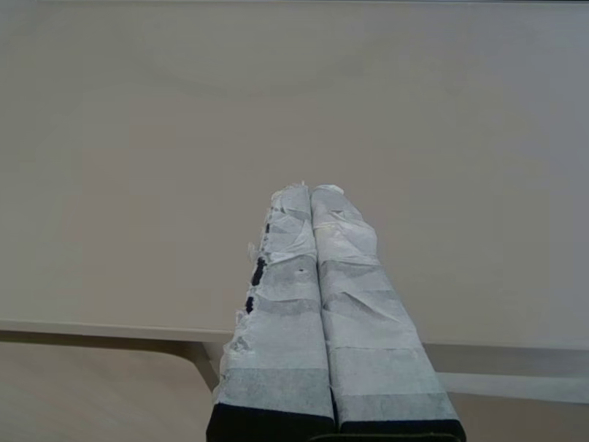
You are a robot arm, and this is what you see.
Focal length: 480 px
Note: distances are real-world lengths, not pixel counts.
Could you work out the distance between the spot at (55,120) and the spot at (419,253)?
~25.9 centimeters
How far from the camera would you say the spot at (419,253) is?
~27.0 centimeters
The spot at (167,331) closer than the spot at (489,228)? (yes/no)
yes
